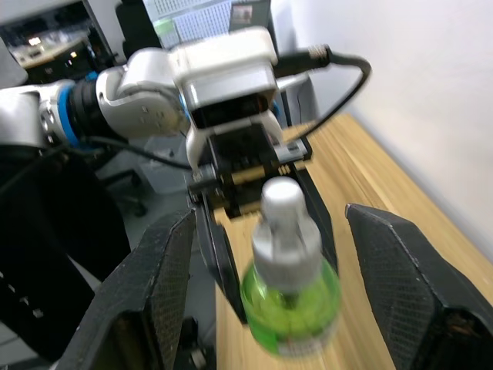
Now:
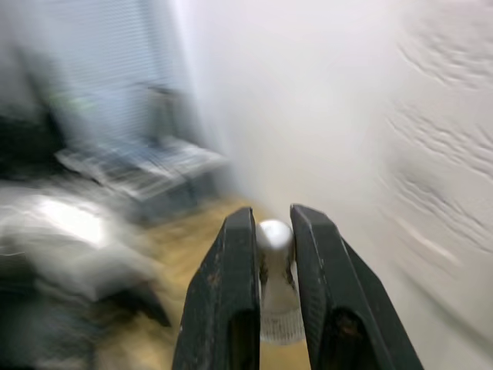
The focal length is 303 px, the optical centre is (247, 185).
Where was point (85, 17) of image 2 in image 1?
out of view
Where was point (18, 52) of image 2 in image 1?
out of view
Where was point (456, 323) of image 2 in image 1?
out of view
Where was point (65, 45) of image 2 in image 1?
out of view
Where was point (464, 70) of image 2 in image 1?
out of view
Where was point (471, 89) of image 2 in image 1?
out of view
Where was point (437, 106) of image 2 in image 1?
out of view
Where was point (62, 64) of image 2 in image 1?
out of view
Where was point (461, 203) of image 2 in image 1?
out of view
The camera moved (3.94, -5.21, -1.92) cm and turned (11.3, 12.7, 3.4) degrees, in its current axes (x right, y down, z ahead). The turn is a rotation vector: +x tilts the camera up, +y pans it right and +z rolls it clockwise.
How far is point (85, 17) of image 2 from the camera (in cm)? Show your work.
Same point in image 1: out of view, so can't triangulate
Depth by eye ≈ 86.7 cm
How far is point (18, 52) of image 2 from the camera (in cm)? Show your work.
Same point in image 1: out of view, so can't triangulate
Depth by eye ≈ 83.9 cm
